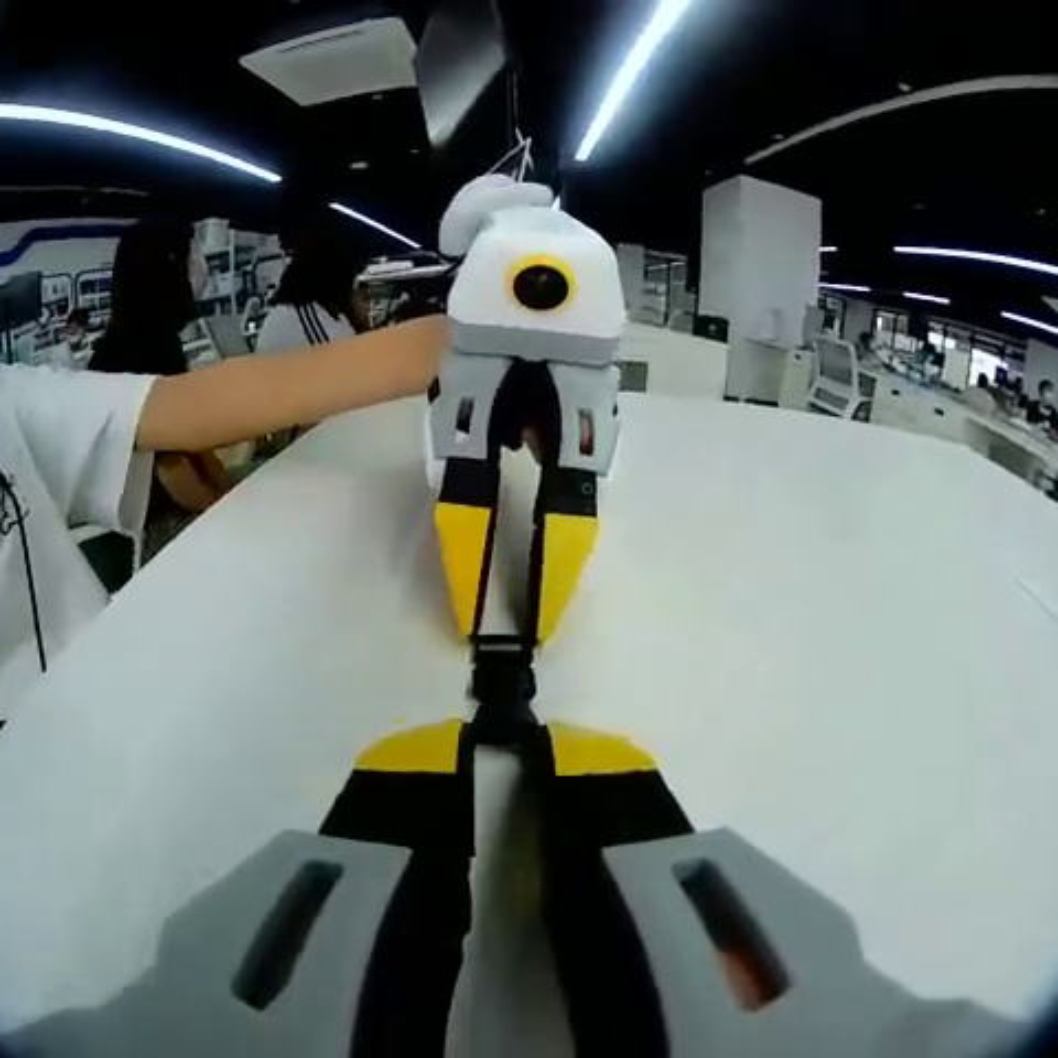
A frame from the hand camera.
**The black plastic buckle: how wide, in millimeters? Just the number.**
21

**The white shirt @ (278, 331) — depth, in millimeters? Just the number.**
1115

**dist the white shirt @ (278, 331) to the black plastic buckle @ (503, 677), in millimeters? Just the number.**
1306

